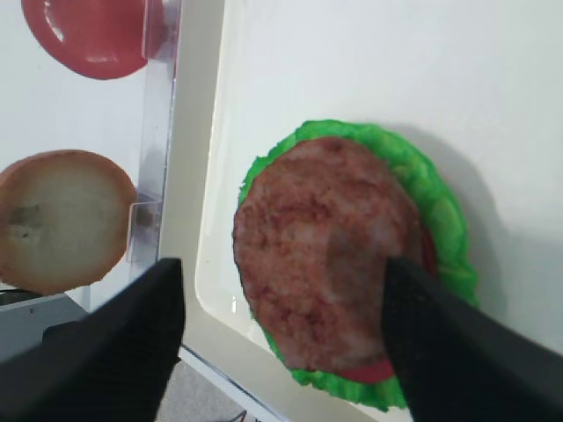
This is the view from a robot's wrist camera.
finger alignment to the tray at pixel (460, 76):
Right: 7.0 cm / up: 5.0 cm
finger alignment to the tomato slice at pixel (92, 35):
Left: 10.5 cm / up: 6.3 cm
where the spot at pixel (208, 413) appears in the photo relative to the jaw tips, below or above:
Below
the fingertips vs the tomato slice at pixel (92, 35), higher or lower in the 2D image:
Lower
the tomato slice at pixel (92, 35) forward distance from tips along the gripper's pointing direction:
15.3 cm
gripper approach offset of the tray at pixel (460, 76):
7.0 cm
